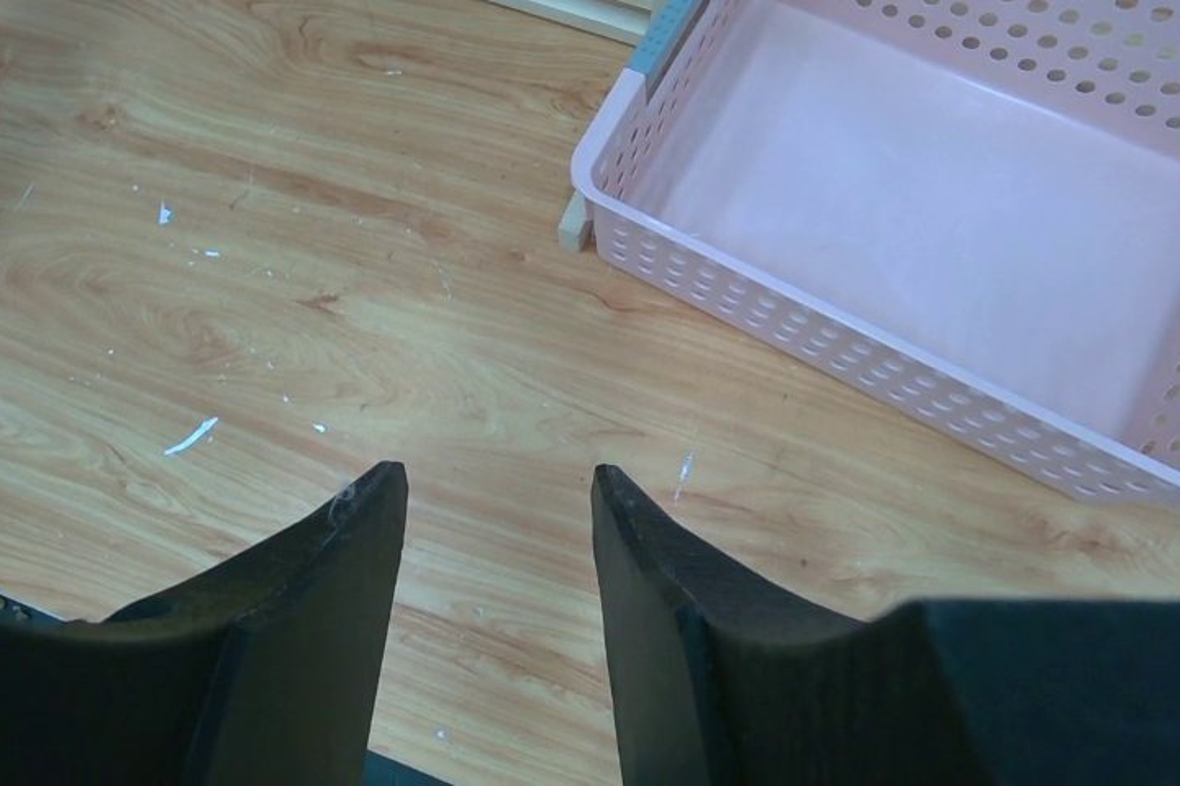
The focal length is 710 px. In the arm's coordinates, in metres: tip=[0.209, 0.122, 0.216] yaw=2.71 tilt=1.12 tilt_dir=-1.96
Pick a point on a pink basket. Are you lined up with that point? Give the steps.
Pink basket: at (907, 179)
Going straight down, the gripper lands at: (552, 532)
Offset right in the picture ≈ 0.192 m
Offset up in the picture ≈ 0.184 m
Picture right, in the arm's axes = (cos(yaw), sin(yaw)) = (cos(2.71), sin(2.71)) = (-0.908, 0.418)
Picture up, in the arm's axes = (-sin(yaw), cos(yaw)) = (-0.418, -0.908)
Move = offset right × picture right + offset up × picture up = 0.192 × (-0.908, 0.418) + 0.184 × (-0.418, -0.908) = (-0.251, -0.087) m
Target = tip + move = (0.209, 0.122) + (-0.251, -0.087) = (-0.042, 0.035) m
Length of the move = √((-0.251)² + (-0.087)²) = 0.266 m
Lined up (within 0.02 m)? 0.266 ≥ 0.02, so no
